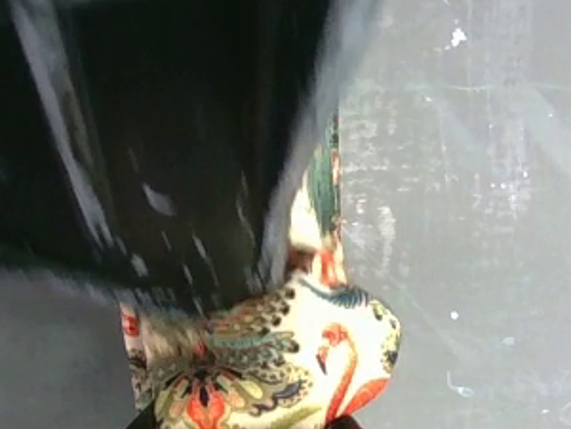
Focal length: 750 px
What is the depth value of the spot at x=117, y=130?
0.080m or so.
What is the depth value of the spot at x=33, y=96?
0.073m or so.
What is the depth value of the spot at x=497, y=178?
0.153m or so.
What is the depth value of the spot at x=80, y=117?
0.077m or so.
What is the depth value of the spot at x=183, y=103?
0.080m or so.
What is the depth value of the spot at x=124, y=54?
0.073m or so.
